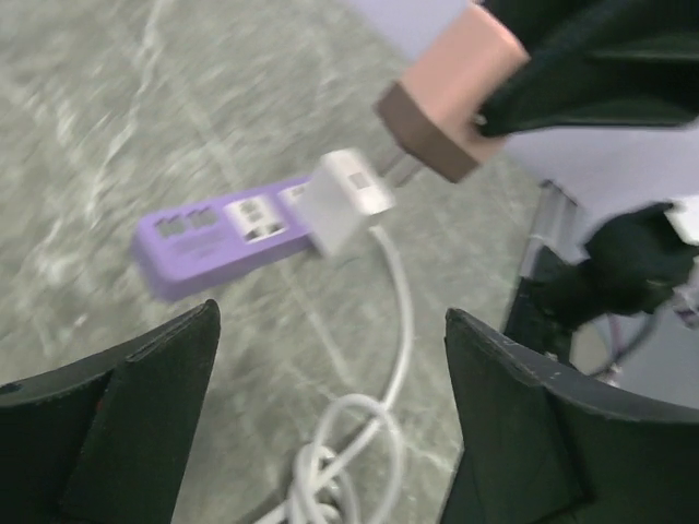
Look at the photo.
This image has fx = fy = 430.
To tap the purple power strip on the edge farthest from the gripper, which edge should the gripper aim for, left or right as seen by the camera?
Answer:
Left
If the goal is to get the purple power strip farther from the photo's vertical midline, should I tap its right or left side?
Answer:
Right
